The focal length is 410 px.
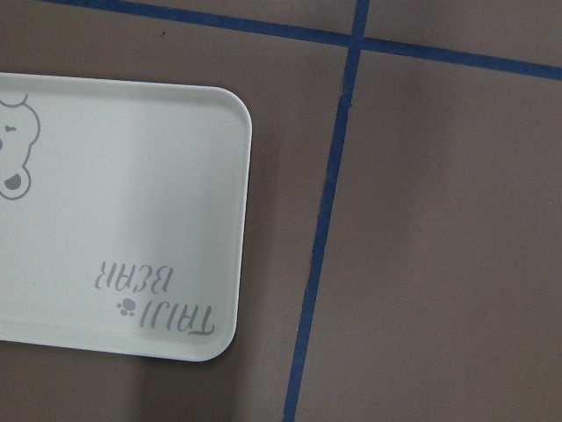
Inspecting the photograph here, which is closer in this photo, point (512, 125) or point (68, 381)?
point (512, 125)

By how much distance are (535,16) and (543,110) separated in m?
0.076

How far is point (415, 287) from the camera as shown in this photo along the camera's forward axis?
335mm

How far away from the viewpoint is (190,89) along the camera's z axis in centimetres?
33.2

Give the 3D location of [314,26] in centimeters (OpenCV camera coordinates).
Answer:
(2.7, -15.0, 33.2)

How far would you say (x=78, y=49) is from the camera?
1.121 feet

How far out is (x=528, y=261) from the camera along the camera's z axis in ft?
1.084

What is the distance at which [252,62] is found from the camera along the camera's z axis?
0.335 metres

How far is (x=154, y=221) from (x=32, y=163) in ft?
0.380

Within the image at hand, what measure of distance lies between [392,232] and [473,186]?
75 millimetres

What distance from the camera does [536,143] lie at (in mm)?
327

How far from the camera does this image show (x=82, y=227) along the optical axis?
0.345 metres

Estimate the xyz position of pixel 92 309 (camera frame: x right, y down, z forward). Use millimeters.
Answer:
(-162, 85, 346)

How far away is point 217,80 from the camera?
0.337 m

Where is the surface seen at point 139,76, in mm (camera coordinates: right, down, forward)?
(-120, -111, 340)

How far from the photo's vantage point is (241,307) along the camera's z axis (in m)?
0.341

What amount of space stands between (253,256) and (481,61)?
0.801 ft

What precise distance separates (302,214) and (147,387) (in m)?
0.199

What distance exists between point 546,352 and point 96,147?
411 mm
